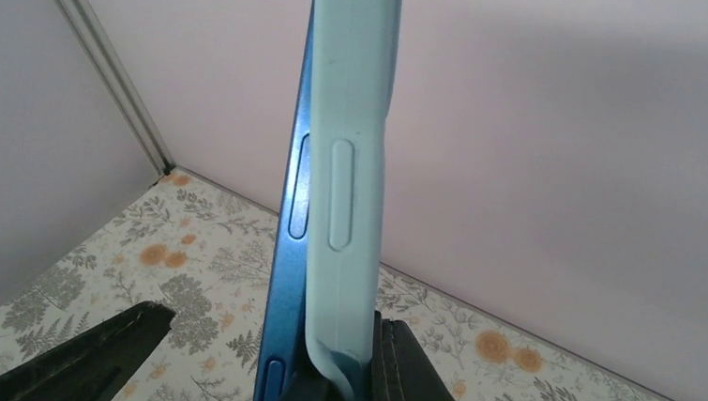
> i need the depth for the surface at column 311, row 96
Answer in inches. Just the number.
2.4
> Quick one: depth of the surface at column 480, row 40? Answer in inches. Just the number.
11.5
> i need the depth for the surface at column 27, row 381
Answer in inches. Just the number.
3.5
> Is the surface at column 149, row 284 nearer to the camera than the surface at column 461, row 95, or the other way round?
surface at column 461, row 95
